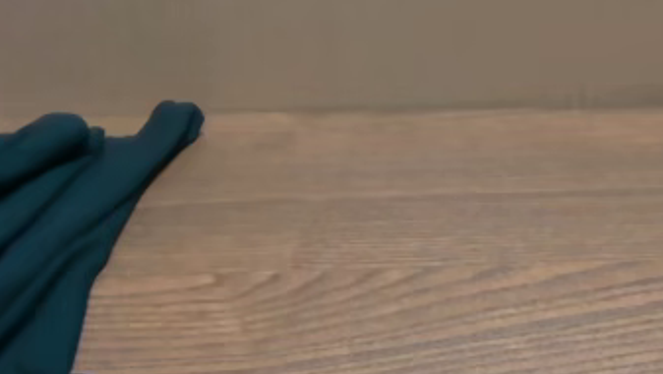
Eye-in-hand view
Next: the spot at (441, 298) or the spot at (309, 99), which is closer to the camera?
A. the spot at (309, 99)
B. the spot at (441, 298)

B

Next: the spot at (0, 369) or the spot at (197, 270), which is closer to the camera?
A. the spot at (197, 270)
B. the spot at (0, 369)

B

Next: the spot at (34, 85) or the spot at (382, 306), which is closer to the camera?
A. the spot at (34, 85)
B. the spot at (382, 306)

B

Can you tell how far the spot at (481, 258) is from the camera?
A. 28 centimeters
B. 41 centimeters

B

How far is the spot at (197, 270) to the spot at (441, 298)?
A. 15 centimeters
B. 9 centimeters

A

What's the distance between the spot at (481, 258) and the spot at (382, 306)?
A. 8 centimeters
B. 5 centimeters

A

